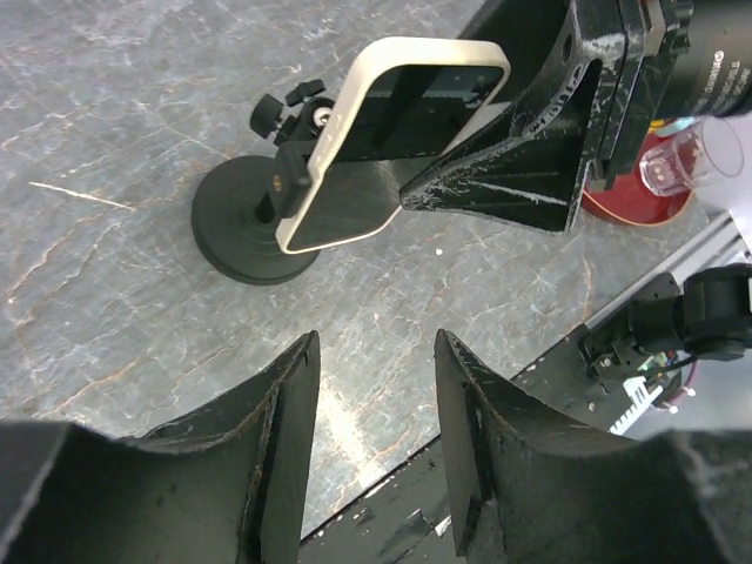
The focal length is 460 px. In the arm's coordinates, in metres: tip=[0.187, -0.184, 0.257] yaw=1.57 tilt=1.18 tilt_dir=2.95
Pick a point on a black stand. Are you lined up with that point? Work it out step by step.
Black stand: at (233, 217)
Going straight down, the gripper lands at: (254, 379)
Gap right in the picture: about -0.028 m
Gap up in the picture: about 0.128 m
Picture right, in the arm's axes = (cos(yaw), sin(yaw)) = (cos(1.57), sin(1.57)) = (0.001, 1.000)
Picture up, in the arm's axes = (-sin(yaw), cos(yaw)) = (-1.000, 0.001)
Move = gap right * picture right + gap up * picture up = -0.028 * (0.001, 1.000) + 0.128 * (-1.000, 0.001) = (-0.128, -0.028) m
Target = tip + move = (0.187, -0.184) + (-0.128, -0.028) = (0.059, -0.212) m
Distance to move = sqrt((-0.128)^2 + (-0.028)^2) = 0.131 m
Lined up (within 0.02 m)? 0.131 >= 0.02, so no
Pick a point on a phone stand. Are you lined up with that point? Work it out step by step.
Phone stand: at (247, 194)
Going straight down, the gripper lands at: (254, 379)
Gap right in the picture: about -0.019 m
Gap up in the picture: about 0.150 m
Picture right, in the arm's axes = (cos(yaw), sin(yaw)) = (cos(1.57), sin(1.57)) = (0.001, 1.000)
Picture up, in the arm's axes = (-sin(yaw), cos(yaw)) = (-1.000, 0.001)
Move = gap right * picture right + gap up * picture up = -0.019 * (0.001, 1.000) + 0.150 * (-1.000, 0.001) = (-0.150, -0.019) m
Target = tip + move = (0.187, -0.184) + (-0.150, -0.019) = (0.037, -0.203) m
Distance to move = sqrt((-0.150)^2 + (-0.019)^2) = 0.151 m
Lined up (within 0.02 m)? 0.151 >= 0.02, so no
